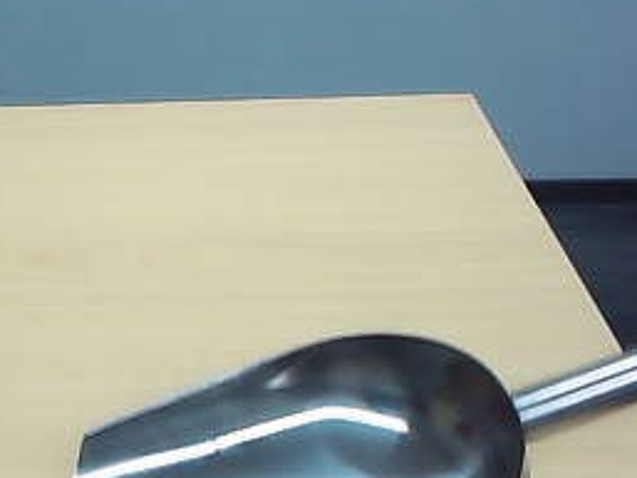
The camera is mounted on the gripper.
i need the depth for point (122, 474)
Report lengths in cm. 42.9 centimetres
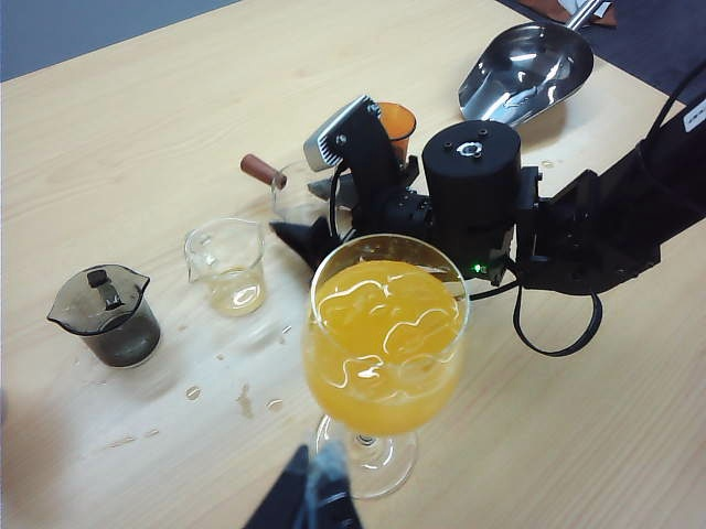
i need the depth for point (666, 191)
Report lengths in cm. 25.3 centimetres
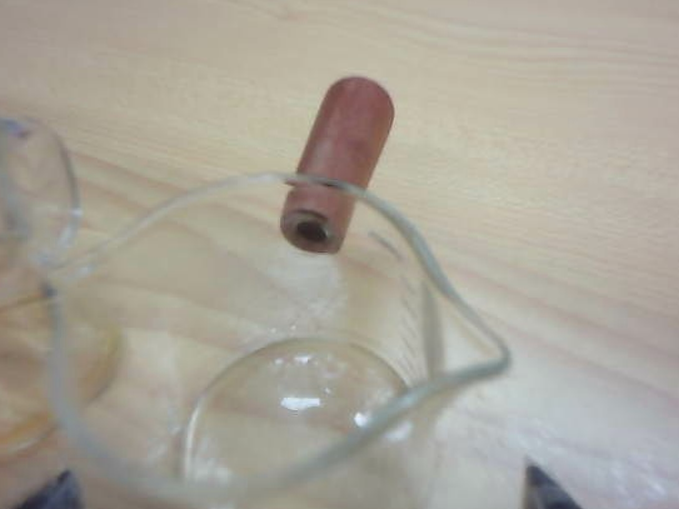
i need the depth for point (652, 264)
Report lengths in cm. 15.0 centimetres
